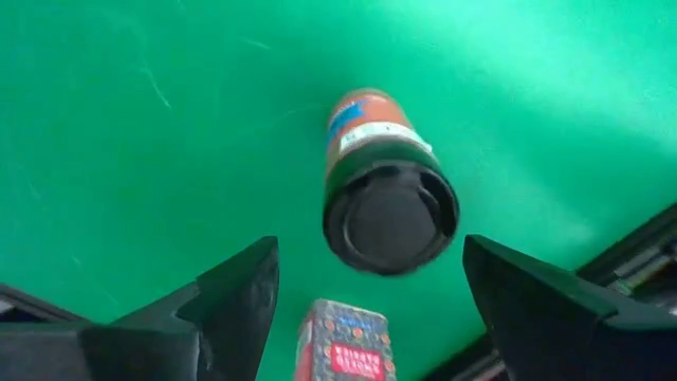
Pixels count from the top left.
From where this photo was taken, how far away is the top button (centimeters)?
No top button in view, so I can't say.

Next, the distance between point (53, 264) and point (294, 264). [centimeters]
16.8 cm.

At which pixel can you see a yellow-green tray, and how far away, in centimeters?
I can't spot any yellow-green tray.

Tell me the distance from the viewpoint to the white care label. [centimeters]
I can't spot any white care label.

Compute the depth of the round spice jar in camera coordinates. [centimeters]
10.3 cm.

